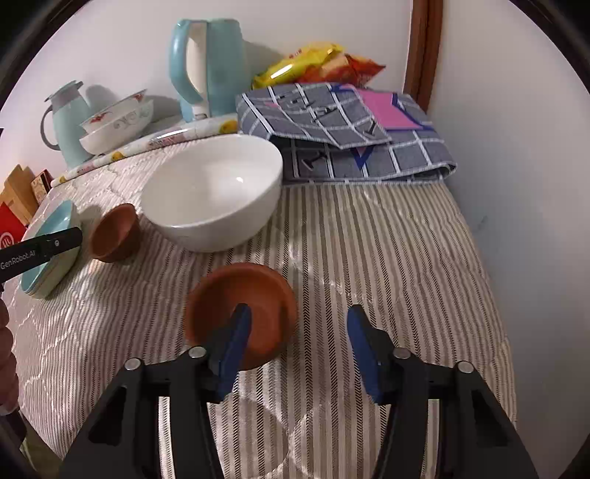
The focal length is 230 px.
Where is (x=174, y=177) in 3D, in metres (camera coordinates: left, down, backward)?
(0.119, -0.071, -0.185)

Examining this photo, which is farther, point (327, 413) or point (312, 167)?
point (312, 167)

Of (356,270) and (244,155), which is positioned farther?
(244,155)

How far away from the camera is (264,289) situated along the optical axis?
148 millimetres

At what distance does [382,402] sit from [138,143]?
468 mm

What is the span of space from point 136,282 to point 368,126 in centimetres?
31.3

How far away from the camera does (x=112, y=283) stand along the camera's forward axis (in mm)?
171

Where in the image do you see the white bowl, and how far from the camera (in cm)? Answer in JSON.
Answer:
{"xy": [214, 192], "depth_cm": 20.8}

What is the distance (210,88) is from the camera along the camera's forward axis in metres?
0.28

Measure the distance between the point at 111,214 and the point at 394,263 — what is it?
0.974 ft

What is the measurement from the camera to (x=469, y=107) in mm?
260

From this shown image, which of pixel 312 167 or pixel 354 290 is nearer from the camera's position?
pixel 354 290

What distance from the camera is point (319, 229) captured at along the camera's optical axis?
0.20 metres

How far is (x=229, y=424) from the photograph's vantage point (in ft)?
0.37

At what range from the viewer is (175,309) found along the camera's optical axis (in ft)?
0.52

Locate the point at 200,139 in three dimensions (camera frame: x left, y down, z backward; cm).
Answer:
(16.4, -18.4, -31.8)

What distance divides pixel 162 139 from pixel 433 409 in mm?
484

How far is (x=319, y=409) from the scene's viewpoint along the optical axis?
0.12 m
